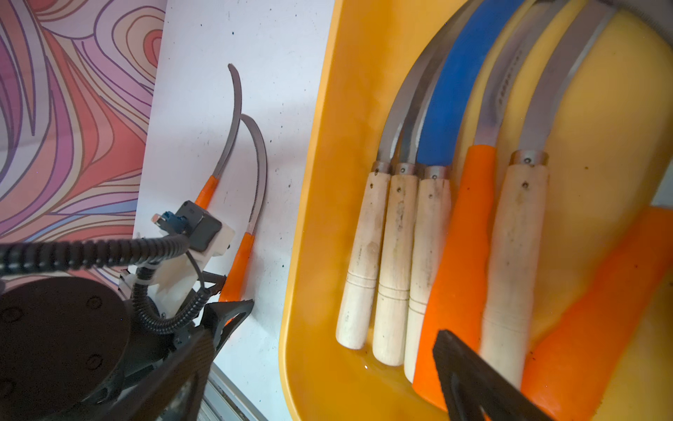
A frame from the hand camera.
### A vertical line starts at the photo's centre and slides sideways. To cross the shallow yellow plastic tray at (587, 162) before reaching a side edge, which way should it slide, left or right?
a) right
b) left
a)

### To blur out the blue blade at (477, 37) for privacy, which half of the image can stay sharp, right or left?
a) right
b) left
b)

